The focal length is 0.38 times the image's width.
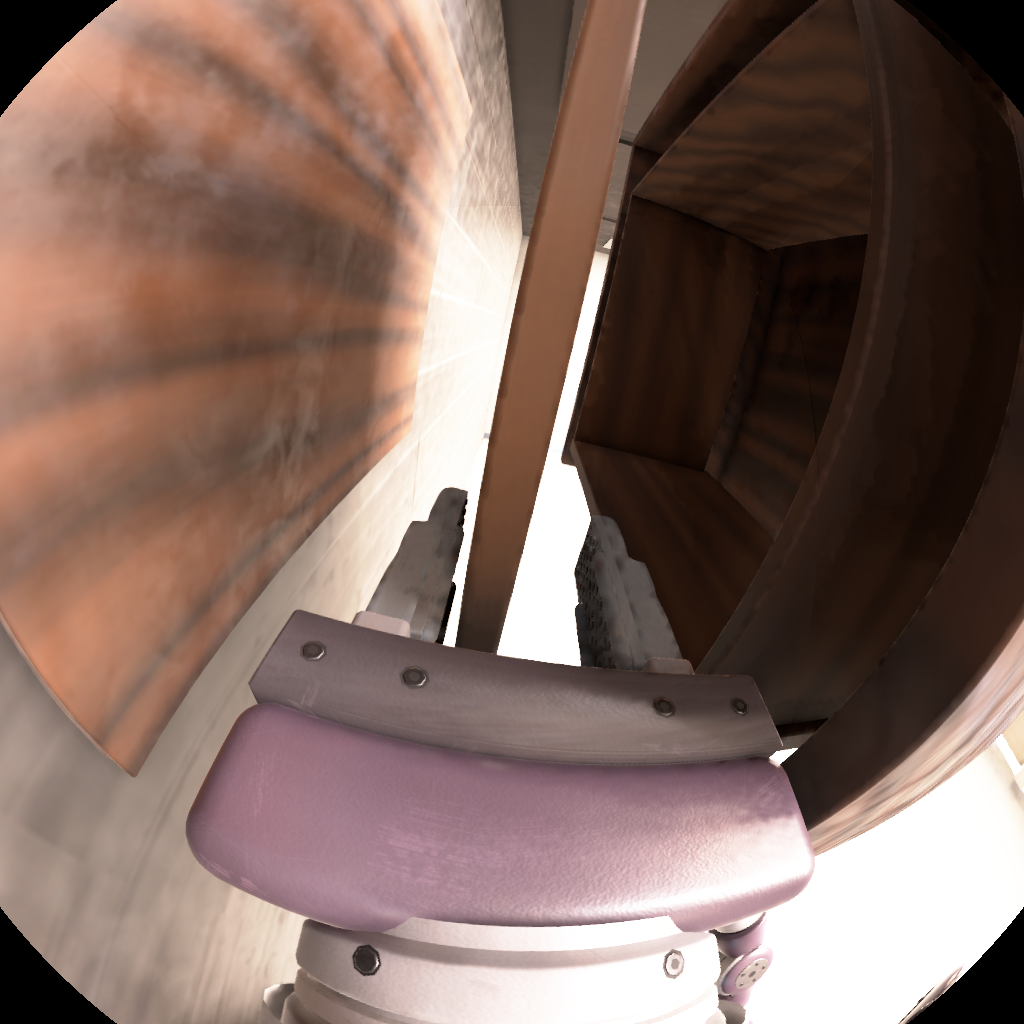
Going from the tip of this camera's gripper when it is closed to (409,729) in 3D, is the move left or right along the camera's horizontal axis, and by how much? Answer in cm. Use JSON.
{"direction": "left", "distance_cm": 1.9}

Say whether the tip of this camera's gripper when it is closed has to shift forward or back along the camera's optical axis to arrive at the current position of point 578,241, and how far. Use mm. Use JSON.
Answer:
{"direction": "back", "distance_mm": 97}

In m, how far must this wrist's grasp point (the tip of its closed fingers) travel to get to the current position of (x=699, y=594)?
0.121

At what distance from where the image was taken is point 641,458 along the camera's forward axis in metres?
0.428

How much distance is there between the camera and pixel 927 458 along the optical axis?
6.7 centimetres

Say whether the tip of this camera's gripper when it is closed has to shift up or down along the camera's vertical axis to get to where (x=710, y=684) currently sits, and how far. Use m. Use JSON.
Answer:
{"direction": "down", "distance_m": 0.026}

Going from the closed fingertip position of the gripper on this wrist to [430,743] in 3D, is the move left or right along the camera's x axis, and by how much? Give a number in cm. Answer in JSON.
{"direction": "left", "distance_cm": 1.7}

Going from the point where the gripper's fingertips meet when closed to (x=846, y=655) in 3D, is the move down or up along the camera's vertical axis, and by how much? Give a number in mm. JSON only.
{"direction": "down", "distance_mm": 47}

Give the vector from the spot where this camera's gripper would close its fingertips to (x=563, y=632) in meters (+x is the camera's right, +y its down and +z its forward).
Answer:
(0.157, 0.371, 1.026)

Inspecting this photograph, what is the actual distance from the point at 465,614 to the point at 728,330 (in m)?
0.435

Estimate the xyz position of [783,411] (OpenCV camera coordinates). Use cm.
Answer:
(31.2, -11.6, 36.3)

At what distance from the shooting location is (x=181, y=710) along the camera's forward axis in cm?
15.3

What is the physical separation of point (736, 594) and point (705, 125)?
30.7 centimetres

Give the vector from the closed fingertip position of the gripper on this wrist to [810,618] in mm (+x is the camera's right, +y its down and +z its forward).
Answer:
(88, 25, -60)

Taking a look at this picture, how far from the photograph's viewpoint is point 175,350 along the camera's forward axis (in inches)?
3.78

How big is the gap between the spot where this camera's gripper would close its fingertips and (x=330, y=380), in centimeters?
18.3

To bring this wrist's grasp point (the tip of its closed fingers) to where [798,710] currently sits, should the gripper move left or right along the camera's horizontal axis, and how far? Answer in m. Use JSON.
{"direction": "right", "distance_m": 0.116}

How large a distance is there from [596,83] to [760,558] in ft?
1.009

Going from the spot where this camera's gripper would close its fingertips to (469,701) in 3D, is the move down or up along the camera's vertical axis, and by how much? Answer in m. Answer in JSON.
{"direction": "down", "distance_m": 0.021}

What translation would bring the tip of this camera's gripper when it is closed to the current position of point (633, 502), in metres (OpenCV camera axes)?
(0.093, -0.016, 0.151)
